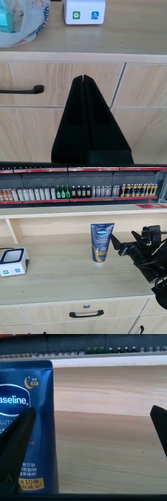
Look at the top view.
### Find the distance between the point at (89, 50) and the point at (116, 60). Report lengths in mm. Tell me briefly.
Between the point at (89, 50) and the point at (116, 60), the distance is 50 millimetres.

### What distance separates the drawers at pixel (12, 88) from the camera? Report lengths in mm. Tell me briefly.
The drawers at pixel (12, 88) sits 288 millimetres from the camera.

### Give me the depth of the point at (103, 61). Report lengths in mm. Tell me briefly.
The range from the camera to the point at (103, 61) is 265 millimetres.

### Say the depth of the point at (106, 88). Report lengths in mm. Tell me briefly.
The estimated depth of the point at (106, 88) from the camera is 312 millimetres.

